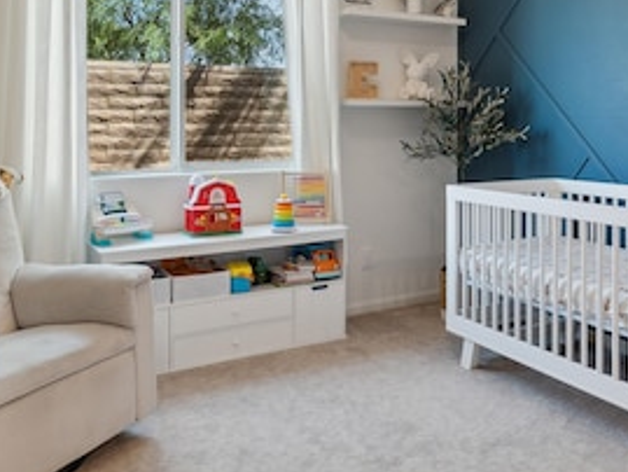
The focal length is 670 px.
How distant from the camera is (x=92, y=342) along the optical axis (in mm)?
2289

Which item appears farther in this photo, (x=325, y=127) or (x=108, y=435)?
(x=325, y=127)

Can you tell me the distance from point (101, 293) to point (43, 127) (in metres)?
0.98

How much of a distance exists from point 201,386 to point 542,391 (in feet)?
4.66

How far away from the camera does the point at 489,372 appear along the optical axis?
119 inches

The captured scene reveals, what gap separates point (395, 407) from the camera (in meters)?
2.72

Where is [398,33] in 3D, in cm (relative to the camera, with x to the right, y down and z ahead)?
(52, -124, 393)

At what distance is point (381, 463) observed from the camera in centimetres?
230

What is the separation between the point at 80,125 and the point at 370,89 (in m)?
1.60

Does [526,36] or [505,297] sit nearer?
[505,297]

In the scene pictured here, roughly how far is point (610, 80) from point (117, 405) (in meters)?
2.60

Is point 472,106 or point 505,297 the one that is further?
point 472,106

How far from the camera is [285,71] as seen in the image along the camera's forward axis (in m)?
3.66

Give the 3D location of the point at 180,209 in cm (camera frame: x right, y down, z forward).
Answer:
(-66, -16, 348)

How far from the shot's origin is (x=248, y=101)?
363 centimetres

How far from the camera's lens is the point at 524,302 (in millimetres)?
2758

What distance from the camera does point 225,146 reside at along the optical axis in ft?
11.9

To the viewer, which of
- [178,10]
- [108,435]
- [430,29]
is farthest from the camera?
[430,29]

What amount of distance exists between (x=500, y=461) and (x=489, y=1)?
8.77ft

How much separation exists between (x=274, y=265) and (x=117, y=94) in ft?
3.89

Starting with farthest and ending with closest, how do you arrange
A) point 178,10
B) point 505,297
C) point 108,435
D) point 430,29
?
point 430,29, point 178,10, point 505,297, point 108,435

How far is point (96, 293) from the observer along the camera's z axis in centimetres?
244

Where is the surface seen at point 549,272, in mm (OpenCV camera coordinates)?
(899, 126, 2534)
